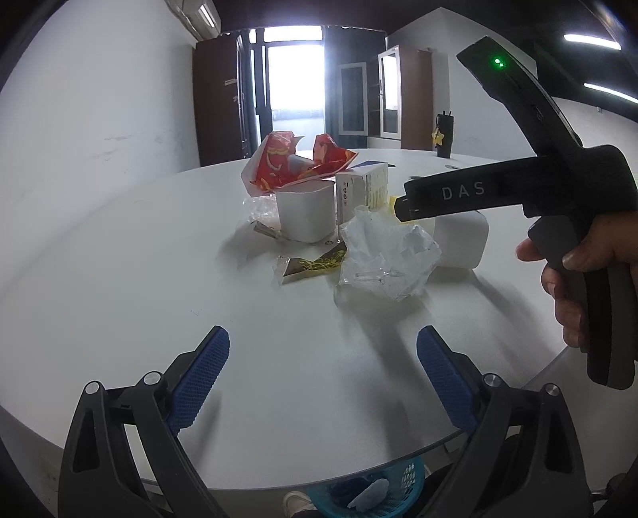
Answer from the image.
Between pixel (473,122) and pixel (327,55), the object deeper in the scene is pixel (327,55).
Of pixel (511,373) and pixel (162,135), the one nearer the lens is pixel (511,373).
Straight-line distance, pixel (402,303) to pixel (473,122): 2.71 m.
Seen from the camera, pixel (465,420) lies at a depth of 0.06 m.
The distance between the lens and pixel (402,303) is 0.19 m.
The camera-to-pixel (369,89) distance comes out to 2.47 m.
